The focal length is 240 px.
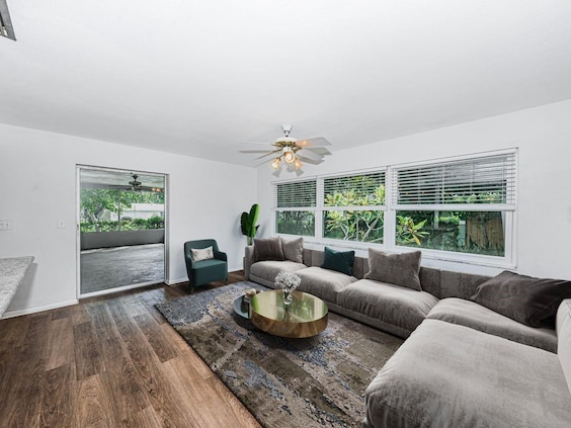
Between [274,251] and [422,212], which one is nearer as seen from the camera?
[422,212]

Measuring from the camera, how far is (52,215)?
3518 mm

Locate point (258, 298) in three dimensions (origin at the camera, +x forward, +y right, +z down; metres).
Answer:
(2.90, -0.31, 1.01)

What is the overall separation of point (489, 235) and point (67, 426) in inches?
165

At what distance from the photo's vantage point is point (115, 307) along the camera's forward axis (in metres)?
3.51

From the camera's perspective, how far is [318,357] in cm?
225

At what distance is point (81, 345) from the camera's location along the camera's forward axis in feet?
8.32

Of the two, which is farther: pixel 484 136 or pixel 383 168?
pixel 383 168

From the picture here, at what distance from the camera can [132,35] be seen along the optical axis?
152cm

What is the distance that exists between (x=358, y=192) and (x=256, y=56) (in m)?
2.93

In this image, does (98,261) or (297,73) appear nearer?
(297,73)

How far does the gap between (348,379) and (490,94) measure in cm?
282

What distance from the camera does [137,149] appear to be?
4215 mm

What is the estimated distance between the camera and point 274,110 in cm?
258

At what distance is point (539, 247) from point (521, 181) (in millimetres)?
709

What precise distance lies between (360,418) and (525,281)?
193cm

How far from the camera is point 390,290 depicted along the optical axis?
282 centimetres

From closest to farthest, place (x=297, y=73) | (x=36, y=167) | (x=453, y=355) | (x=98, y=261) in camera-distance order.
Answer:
(x=453, y=355), (x=297, y=73), (x=36, y=167), (x=98, y=261)

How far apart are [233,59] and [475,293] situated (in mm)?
3184

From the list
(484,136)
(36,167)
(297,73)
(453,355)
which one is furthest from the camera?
(36,167)

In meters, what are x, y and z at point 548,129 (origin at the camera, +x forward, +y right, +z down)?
(2.38, 2.66, -0.86)

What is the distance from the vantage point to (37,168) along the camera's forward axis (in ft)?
11.2

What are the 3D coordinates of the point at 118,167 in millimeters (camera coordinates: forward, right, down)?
(4057, -2699, -757)
